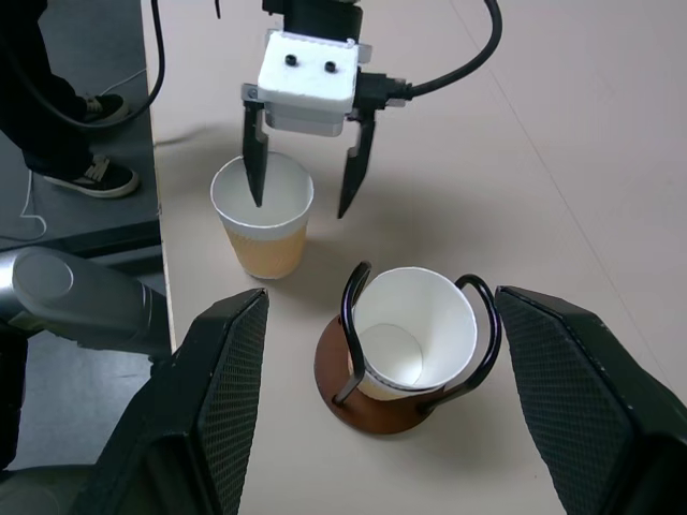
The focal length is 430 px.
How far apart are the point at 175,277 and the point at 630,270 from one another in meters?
0.42

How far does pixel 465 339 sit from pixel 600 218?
0.27 metres

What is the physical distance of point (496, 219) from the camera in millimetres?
410

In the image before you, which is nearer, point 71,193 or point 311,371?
point 311,371

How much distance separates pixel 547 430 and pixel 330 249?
0.30 meters

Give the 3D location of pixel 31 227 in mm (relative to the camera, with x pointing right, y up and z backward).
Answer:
(-797, 77, -1091)

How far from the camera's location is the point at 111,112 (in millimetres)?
1231

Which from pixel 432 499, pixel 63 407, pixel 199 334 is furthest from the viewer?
pixel 63 407

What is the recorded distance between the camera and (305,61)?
0.21 m

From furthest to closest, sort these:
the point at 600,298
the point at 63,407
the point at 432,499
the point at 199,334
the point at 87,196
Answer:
the point at 87,196 → the point at 63,407 → the point at 600,298 → the point at 432,499 → the point at 199,334

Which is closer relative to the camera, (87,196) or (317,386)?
(317,386)

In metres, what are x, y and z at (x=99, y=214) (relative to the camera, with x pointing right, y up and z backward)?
(-0.638, 0.117, -1.125)

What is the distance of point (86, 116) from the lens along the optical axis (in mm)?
1176

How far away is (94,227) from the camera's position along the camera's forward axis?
1111 millimetres

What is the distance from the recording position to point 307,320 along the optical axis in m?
0.35

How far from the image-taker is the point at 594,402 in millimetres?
65

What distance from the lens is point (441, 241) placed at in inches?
15.42

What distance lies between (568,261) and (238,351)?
0.40 meters

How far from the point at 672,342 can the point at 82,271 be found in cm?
57.4

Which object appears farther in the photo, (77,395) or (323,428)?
(77,395)

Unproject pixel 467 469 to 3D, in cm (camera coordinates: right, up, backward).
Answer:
(9.5, -15.6, -31.0)

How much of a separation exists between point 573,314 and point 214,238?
1.089 ft

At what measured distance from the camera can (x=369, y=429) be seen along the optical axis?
1.029ft
